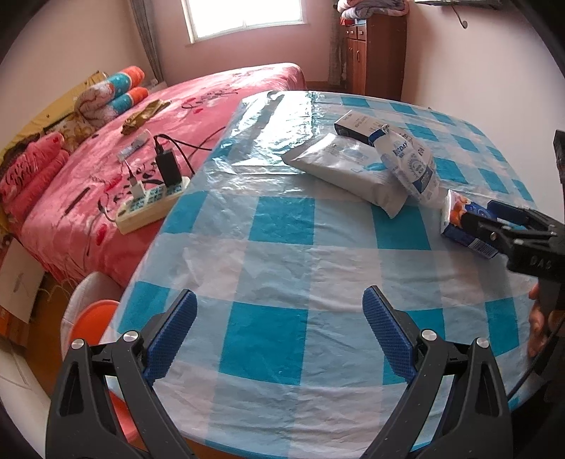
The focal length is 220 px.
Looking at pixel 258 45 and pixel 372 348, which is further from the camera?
pixel 258 45

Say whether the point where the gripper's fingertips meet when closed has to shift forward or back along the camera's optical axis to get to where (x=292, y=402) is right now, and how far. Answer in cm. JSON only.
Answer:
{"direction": "back", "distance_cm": 2.3}

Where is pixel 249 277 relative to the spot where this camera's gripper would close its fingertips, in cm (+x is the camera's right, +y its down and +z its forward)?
(-2.3, 0.2, 3.7)

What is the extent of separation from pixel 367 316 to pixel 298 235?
10.1 centimetres

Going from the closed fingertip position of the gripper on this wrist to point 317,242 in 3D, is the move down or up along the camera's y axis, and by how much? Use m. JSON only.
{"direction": "up", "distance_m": 0.025}

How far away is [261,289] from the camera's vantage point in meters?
0.161

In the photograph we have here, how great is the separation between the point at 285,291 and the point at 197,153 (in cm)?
47.0

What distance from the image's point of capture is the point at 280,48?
6.080ft

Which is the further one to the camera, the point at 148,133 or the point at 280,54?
the point at 280,54

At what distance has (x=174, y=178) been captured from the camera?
386 mm

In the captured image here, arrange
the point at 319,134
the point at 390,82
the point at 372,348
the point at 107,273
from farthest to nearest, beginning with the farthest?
the point at 390,82 > the point at 107,273 > the point at 319,134 > the point at 372,348

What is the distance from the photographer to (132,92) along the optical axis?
4.414 feet

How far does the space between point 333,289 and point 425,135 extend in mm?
338

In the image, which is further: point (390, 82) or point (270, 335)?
point (390, 82)

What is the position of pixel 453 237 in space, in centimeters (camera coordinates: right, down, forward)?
(17.0, 0.6, 16.1)

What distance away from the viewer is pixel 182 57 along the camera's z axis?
191.5 cm

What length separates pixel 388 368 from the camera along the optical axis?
0.114 m

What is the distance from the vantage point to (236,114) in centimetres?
38.7

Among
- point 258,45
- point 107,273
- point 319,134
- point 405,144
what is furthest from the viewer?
point 258,45

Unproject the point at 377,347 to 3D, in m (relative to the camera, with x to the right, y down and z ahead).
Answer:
(0.068, 0.082, 0.124)

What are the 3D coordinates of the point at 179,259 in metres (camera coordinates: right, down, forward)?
(-0.090, 0.026, 0.180)

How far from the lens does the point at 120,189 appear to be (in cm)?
49.2

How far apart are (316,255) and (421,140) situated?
0.948 ft

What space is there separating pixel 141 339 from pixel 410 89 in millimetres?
1734

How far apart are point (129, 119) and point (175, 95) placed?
467 millimetres

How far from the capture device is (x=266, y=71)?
3.638 feet

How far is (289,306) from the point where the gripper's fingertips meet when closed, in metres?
0.029
